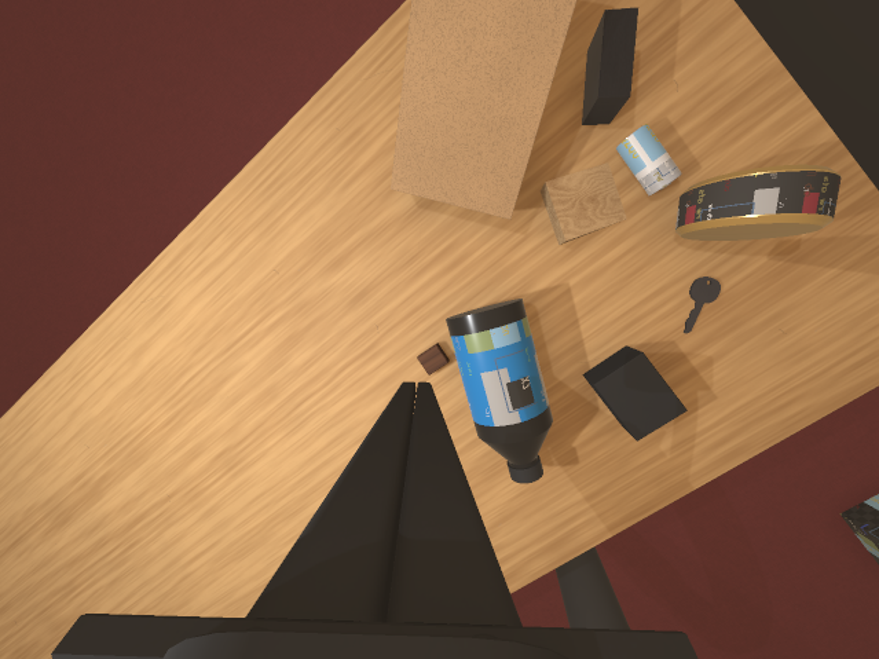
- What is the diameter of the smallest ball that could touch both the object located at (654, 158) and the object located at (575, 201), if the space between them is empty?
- Approx. 0.4 inches.
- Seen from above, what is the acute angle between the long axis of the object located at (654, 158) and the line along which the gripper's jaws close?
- Approx. 53 degrees.
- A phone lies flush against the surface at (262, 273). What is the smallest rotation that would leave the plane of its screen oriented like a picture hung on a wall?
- Approx. 90 degrees.
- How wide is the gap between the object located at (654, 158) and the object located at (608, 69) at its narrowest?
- Approx. 0.8 inches.
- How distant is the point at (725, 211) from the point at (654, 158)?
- Approx. 2.9 inches.
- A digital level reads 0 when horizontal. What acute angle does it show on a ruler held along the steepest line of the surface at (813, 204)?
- Approx. 11 degrees.
